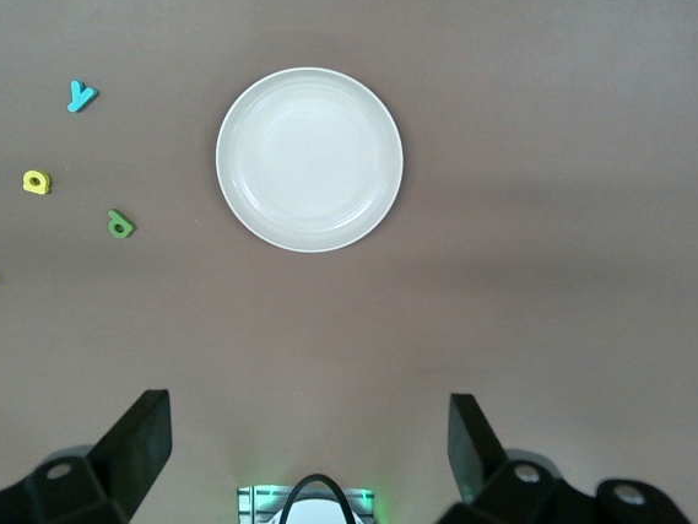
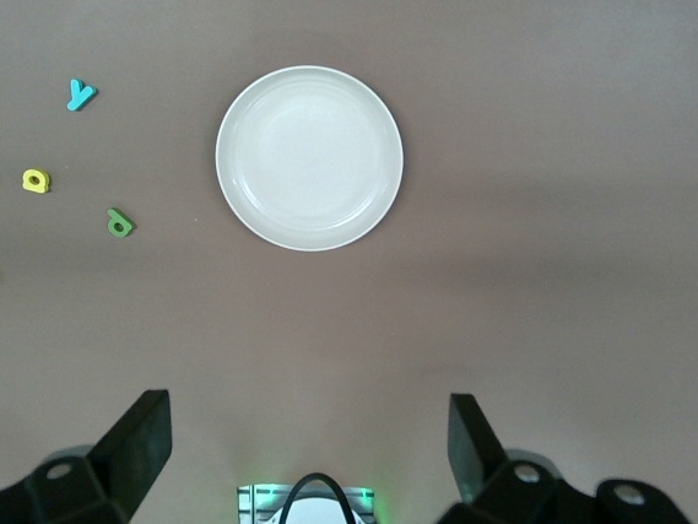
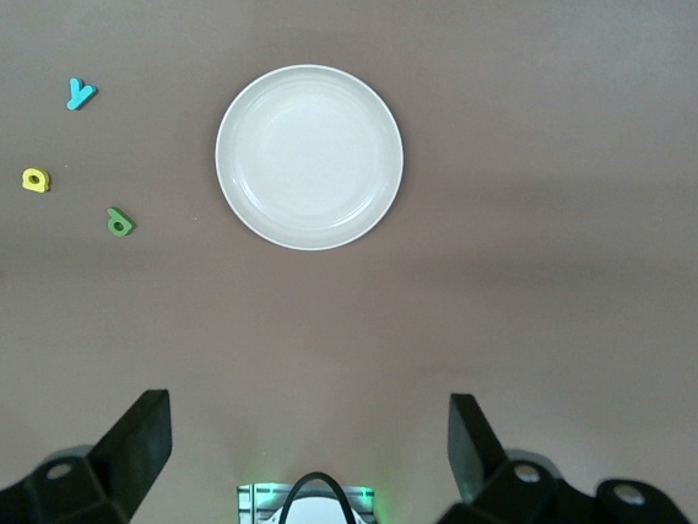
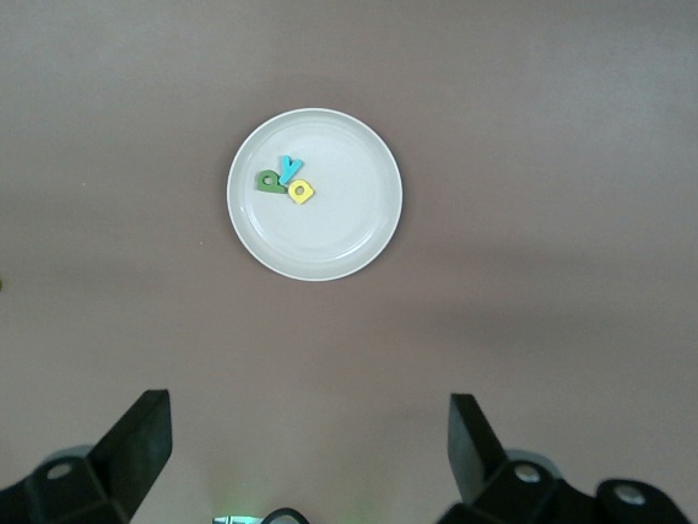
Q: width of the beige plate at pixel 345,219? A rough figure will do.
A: I'd estimate 8 in.
